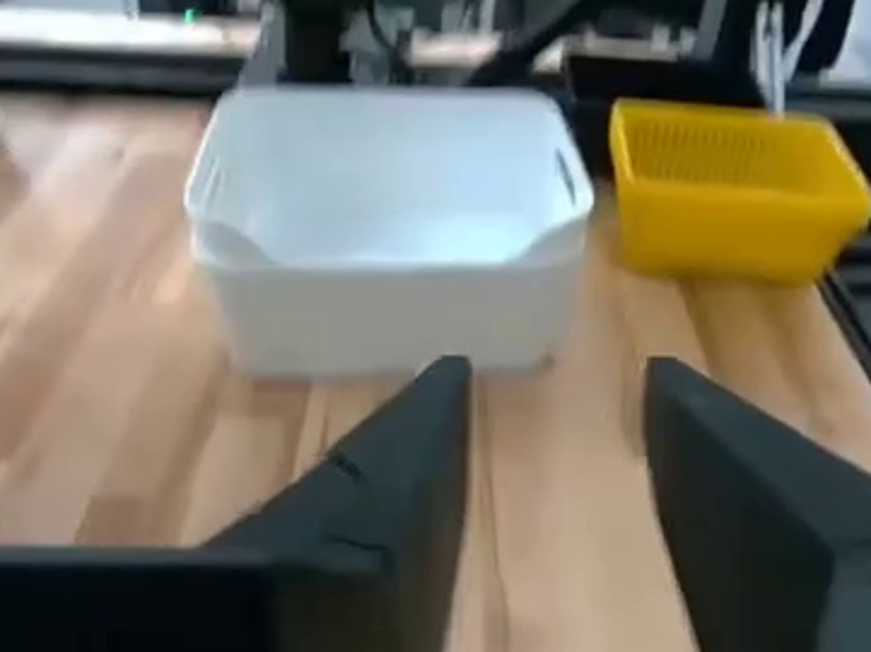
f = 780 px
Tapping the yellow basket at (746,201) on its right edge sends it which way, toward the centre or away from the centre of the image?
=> toward the centre
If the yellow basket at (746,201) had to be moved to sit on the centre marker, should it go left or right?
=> left
